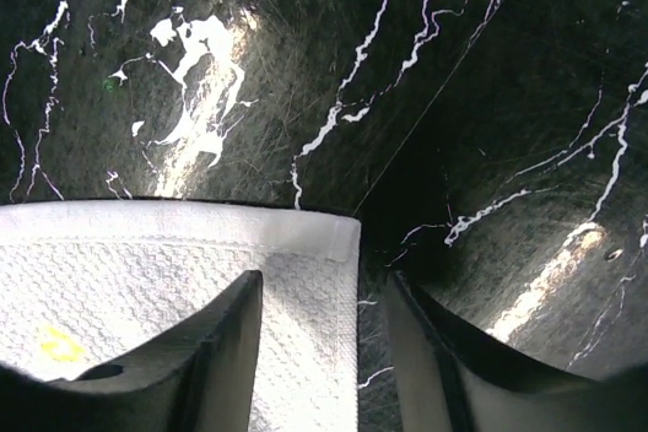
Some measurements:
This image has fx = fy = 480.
Distance from the claw tips to the towel at (47, 289) is estimated at 109 mm.
